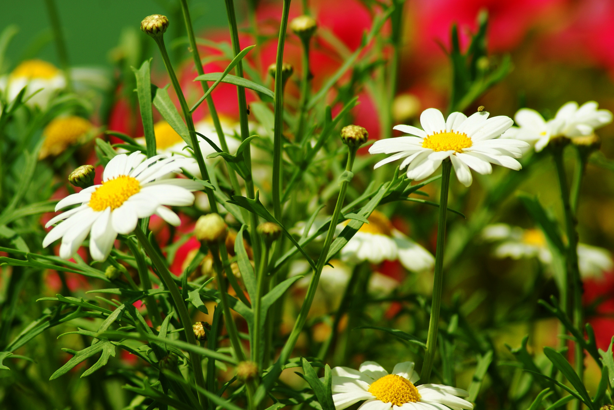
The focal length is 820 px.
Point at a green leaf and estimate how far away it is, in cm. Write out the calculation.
Position in the image: (145, 105)
Edge pixels: (143, 62), (150, 156)
Apparent span = √((150 − 143)² + (156 − 62)²) = 94 px
Actual span ≈ 2.6 cm
Depth = focal length × actual span ÷ apparent span = 820 × 2.6 ÷ 94 = 22.7 cm
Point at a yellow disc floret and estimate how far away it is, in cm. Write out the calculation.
Position in the image: (394, 390)
Edge pixels: (369, 386), (419, 395)
Apparent span = √((419 − 369)² + (395 − 386)²) = 51 px
Actual span ≈ 1.3 cm
Depth = focal length × actual span ÷ apparent span = 820 × 1.3 ÷ 51 = 20.9 cm
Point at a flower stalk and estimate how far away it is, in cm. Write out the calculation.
Position in the image: (437, 274)
Edge pixels: (428, 381), (448, 158)
Apparent span = √((448 − 428)² + (381 − 158)²) = 224 px
Actual span ≈ 5.7 cm
Depth = focal length × actual span ÷ apparent span = 820 × 5.7 ÷ 224 = 20.9 cm
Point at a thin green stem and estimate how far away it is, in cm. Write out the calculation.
Position in the image: (571, 254)
Edge pixels: (560, 144), (582, 379)
Apparent span = √((582 − 560)² + (379 − 144)²) = 236 px
Actual span ≈ 7.6 cm
Depth = focal length × actual span ÷ apparent span = 820 × 7.6 ÷ 236 = 26.4 cm
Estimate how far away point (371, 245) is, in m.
0.286
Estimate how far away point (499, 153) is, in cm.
20.5
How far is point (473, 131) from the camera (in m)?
0.215
